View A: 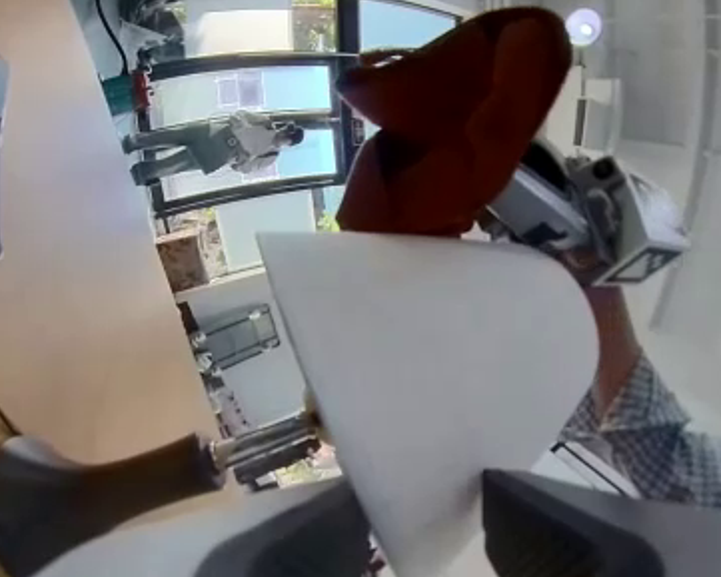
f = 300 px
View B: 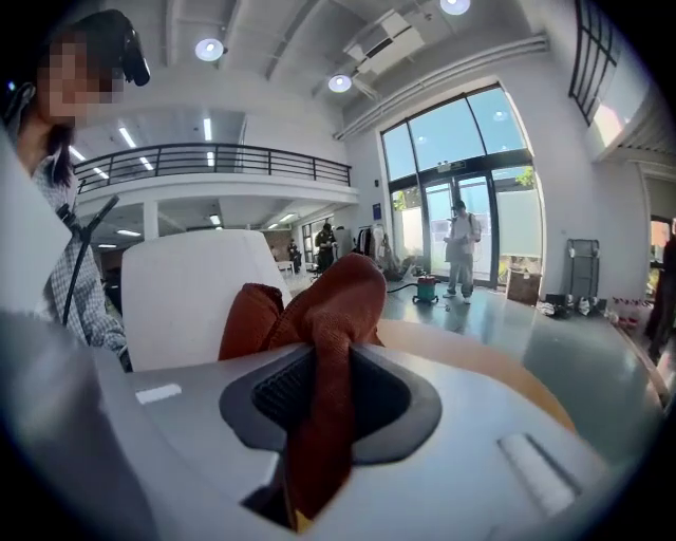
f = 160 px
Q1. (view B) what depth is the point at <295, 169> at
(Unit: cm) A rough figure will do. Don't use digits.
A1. Three hundred sixty-eight centimetres

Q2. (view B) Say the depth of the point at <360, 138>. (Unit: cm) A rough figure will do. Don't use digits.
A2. Three hundred ninety-six centimetres

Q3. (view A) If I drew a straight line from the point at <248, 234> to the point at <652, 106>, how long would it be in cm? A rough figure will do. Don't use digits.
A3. Five hundred thirty-six centimetres

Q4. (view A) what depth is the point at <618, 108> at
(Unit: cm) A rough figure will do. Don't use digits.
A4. Two hundred sixty-five centimetres

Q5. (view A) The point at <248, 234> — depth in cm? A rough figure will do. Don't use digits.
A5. Three hundred sixty-four centimetres

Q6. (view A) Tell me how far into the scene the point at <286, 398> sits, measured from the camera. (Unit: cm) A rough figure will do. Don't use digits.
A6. Four hundred twenty-one centimetres

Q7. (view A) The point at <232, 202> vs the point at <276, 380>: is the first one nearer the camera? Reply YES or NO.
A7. YES

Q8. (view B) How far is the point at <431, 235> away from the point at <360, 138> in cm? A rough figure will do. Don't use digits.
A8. Three hundred forty-five centimetres

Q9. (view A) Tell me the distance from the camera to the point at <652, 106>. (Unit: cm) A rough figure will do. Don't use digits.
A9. Two hundred fifty-two centimetres

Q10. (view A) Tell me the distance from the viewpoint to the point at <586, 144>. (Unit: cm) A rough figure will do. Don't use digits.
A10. Two hundred seventy-eight centimetres

